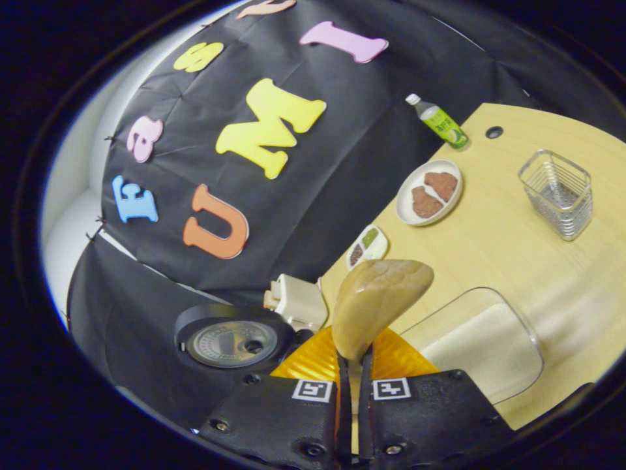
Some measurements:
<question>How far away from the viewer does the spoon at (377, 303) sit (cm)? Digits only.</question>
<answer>7.4</answer>
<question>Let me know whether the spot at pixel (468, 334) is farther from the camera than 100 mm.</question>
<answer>yes</answer>
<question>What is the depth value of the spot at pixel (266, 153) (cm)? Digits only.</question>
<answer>67.9</answer>
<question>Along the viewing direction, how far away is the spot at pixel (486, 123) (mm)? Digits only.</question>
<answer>343</answer>
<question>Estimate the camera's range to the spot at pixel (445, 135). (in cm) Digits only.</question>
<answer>38.3</answer>
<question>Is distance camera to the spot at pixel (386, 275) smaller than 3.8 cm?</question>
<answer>no</answer>
